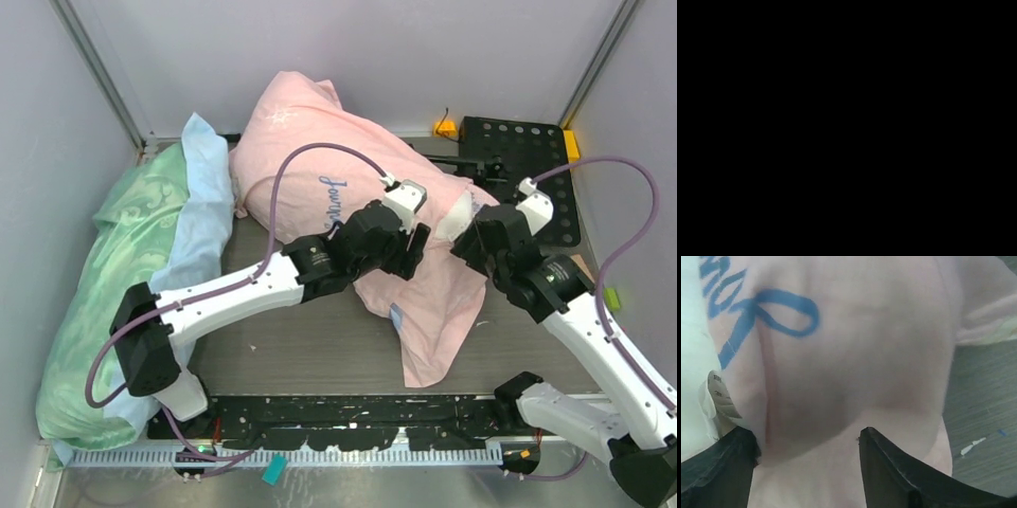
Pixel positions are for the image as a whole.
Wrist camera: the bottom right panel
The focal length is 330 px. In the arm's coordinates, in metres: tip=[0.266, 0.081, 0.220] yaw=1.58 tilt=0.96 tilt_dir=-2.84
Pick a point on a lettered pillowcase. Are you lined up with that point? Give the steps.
Lettered pillowcase: at (837, 360)
Spot straight below the gripper: (817, 432)
Gap right in the image ≈ 0.015 m
Gap up in the image ≈ 0.032 m
Image right, in the arm's axes = (cos(yaw), sin(yaw)) = (cos(1.58), sin(1.58)) = (-0.009, 1.000)
Image up, in the arm's axes = (-sin(yaw), cos(yaw)) = (-1.000, -0.009)
Move = gap right × image right + gap up × image up = 0.015 × (-0.009, 1.000) + 0.032 × (-1.000, -0.009) = (-0.032, 0.015) m
Goal = tip + move = (0.266, 0.081) + (-0.032, 0.015) = (0.234, 0.096) m
Length of the move = √((-0.032)² + 0.015²) = 0.035 m
Lined up (within 0.02 m)? 0.035 ≥ 0.02, so no
